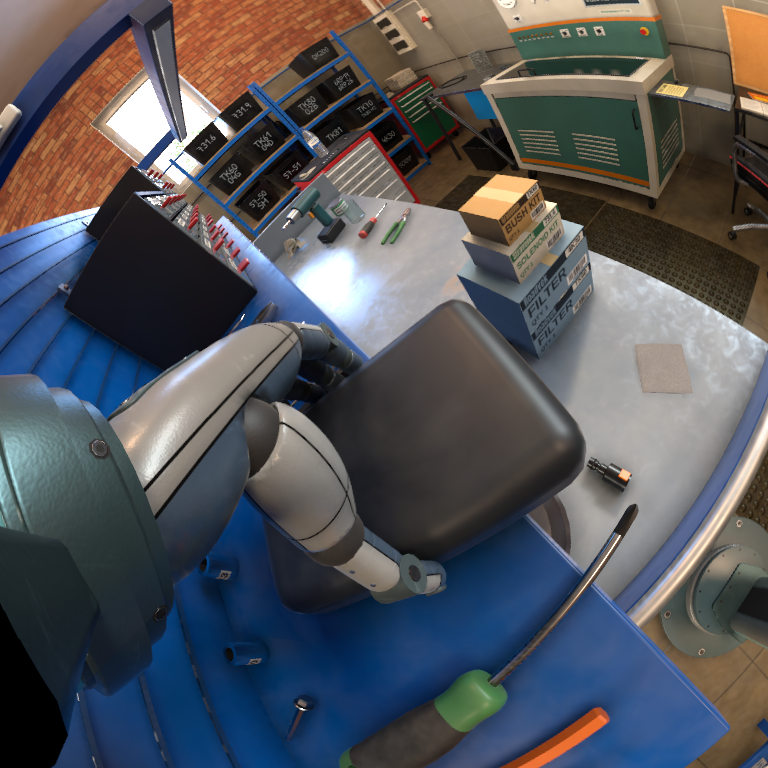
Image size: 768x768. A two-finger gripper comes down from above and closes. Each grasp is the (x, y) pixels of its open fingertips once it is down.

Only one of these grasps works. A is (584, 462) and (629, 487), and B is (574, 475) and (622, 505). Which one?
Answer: A

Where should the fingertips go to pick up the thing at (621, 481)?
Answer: [[598, 488], [616, 459]]

